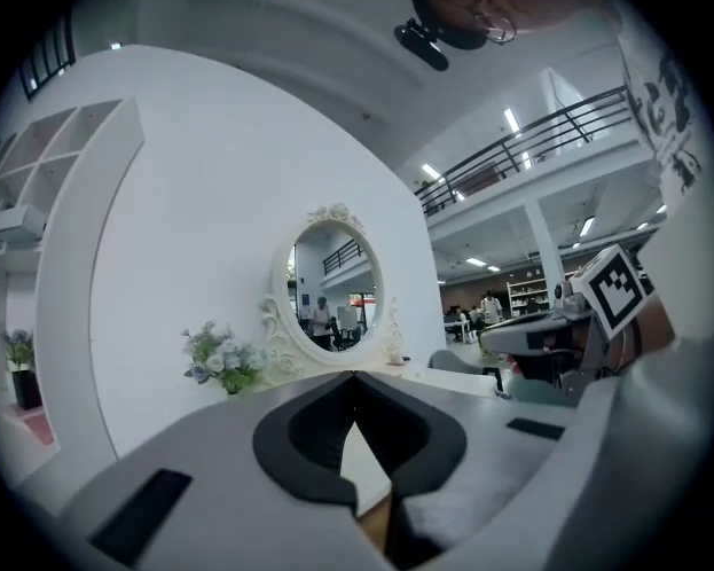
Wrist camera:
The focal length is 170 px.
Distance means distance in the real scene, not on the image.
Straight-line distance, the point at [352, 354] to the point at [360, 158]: 123.4 centimeters.
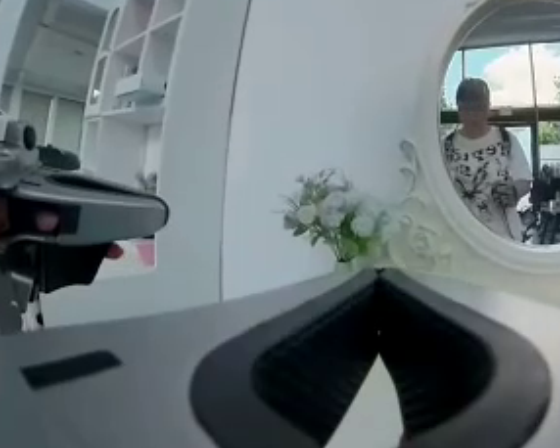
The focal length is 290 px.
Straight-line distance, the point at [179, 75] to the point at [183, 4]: 44.2 centimeters.
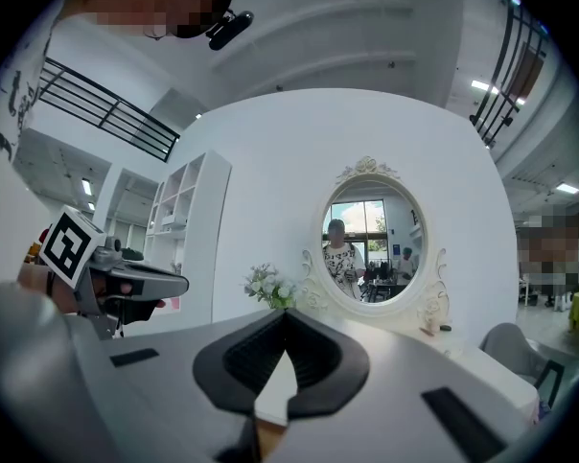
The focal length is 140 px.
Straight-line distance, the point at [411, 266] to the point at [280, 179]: 80.6 centimeters.
